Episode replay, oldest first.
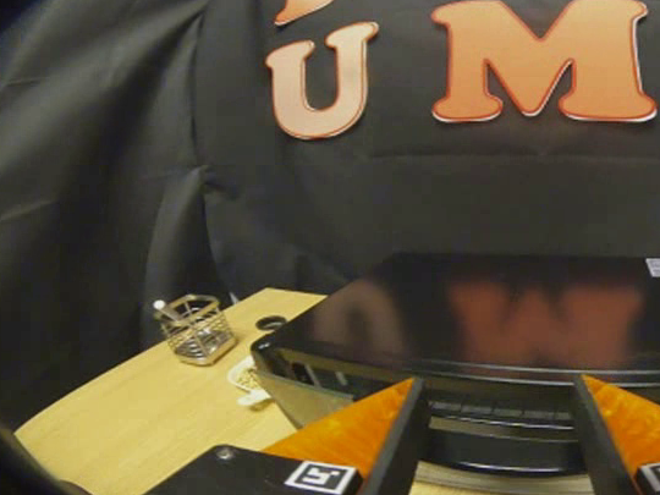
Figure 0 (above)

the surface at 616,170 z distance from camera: 52.6 centimeters
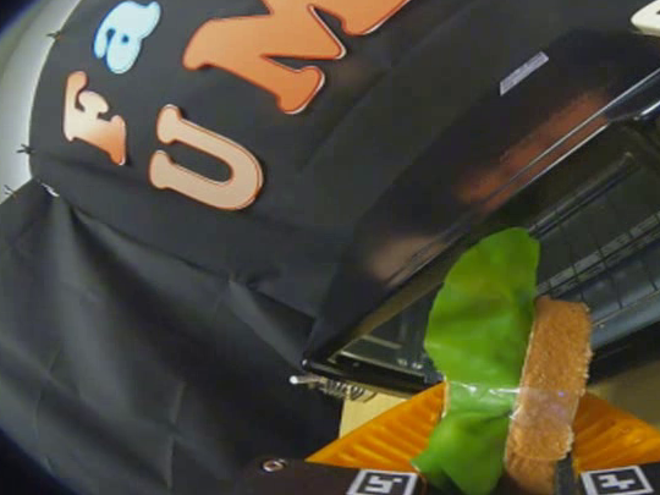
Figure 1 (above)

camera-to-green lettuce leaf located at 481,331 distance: 10.1 centimeters
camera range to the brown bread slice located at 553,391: 8.3 centimeters
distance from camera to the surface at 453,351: 10.2 centimeters
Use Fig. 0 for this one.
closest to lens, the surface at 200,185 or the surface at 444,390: the surface at 444,390
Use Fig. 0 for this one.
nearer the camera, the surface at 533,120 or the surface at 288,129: the surface at 533,120
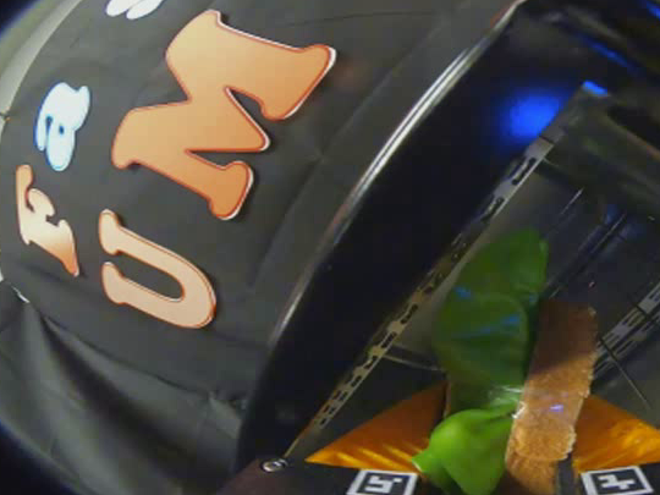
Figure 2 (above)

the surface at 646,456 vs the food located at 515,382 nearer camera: the surface at 646,456
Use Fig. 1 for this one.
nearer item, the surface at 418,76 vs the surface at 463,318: the surface at 463,318
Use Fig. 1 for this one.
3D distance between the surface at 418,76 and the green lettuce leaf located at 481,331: 63.4 centimeters
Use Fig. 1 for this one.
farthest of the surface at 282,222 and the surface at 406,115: the surface at 282,222
